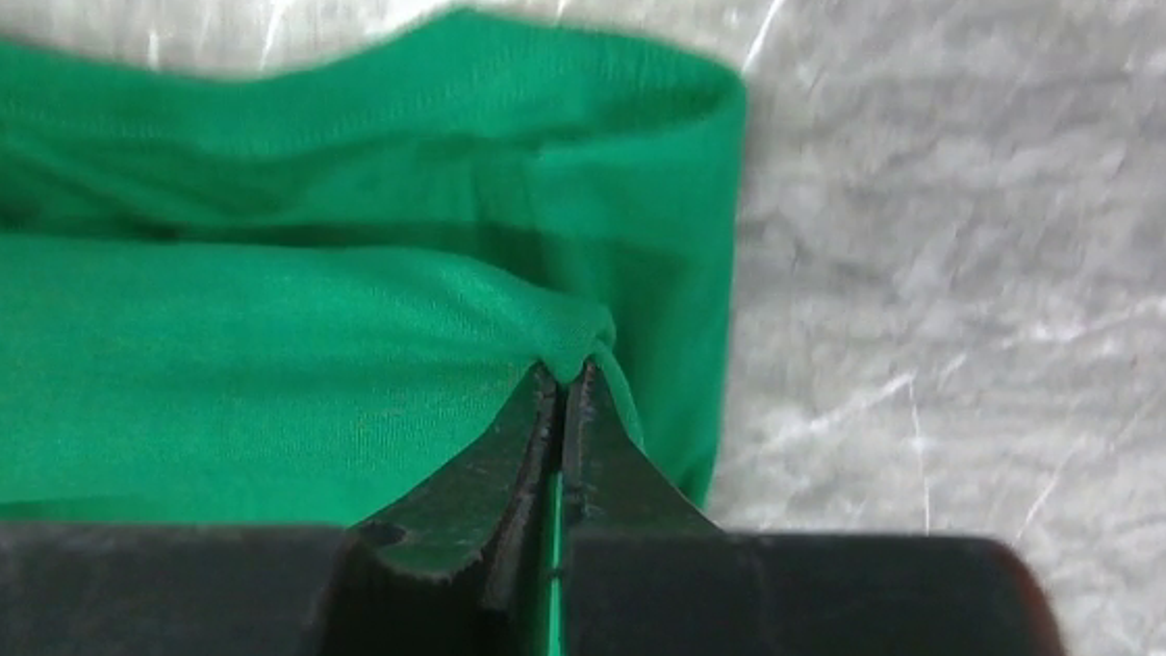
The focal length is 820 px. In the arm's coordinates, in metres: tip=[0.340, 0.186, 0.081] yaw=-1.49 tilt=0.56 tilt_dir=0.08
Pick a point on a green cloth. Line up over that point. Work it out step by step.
Green cloth: at (211, 298)
Where the gripper would land: (575, 295)
Offset right in the image ≈ -0.074 m
Offset up in the image ≈ 0.009 m
Image right, in the arm's axes = (cos(yaw), sin(yaw)) = (cos(-1.49), sin(-1.49)) = (0.081, -0.997)
Image up, in the arm's axes = (-sin(yaw), cos(yaw)) = (0.997, 0.081)
Move = offset right × image right + offset up × image up = -0.074 × (0.081, -0.997) + 0.009 × (0.997, 0.081) = (0.003, 0.075) m
New position = tip + move = (0.340, 0.186) + (0.003, 0.075) = (0.343, 0.261) m
Distance to move = √(0.003² + 0.075²) = 0.075 m
Already lined up (within 0.02 m)? 0.075 ≥ 0.02, so no
